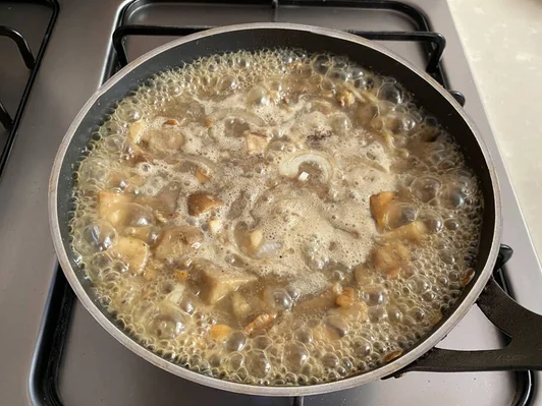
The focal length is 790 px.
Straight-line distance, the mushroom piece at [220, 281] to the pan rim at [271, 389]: 0.095 m.
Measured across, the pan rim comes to 0.264 m.
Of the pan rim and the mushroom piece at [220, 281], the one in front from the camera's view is the pan rim.
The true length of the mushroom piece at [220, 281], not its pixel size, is 0.039 m.
